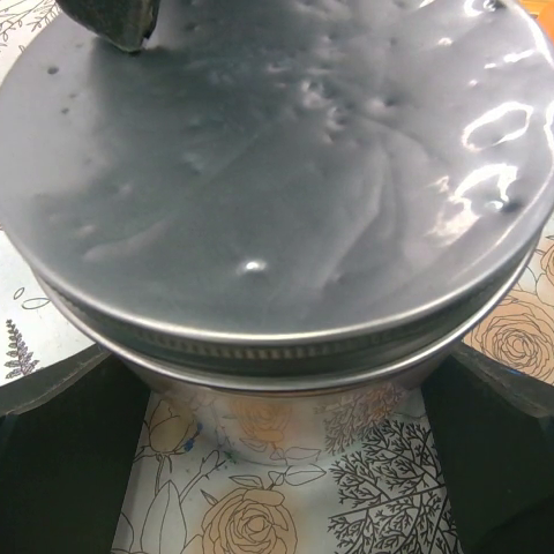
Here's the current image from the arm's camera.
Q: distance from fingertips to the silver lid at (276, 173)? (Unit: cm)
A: Roughly 9.4 cm
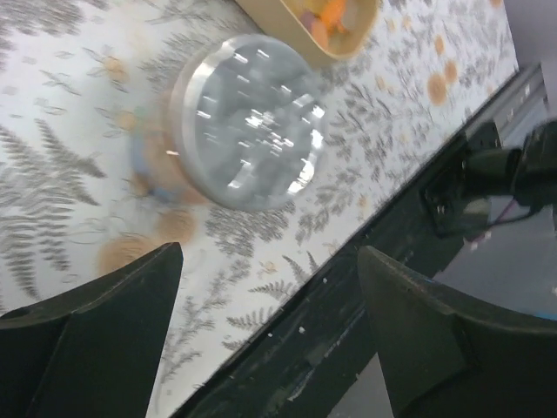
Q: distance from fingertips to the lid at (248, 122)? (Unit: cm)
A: Roughly 6.7 cm
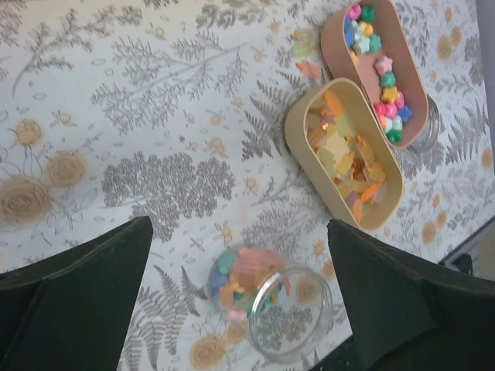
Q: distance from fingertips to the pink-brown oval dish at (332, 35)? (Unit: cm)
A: Roughly 29.0 cm
